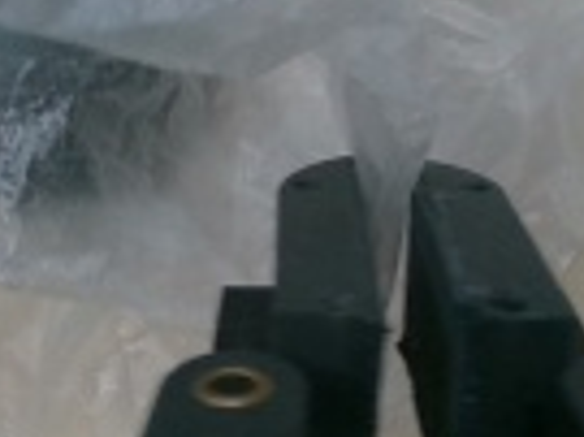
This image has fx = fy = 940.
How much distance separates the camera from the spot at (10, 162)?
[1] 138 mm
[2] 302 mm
[1] 138 mm
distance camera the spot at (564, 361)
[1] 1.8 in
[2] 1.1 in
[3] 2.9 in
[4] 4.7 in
[3] 2.9 in
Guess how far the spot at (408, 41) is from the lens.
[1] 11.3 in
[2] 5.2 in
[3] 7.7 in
[2] 5.2 in
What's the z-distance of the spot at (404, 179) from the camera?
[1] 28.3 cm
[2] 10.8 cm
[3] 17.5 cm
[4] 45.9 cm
[2] 10.8 cm
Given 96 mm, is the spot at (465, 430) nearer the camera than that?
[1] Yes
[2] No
[1] Yes
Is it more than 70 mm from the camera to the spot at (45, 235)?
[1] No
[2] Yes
[2] Yes
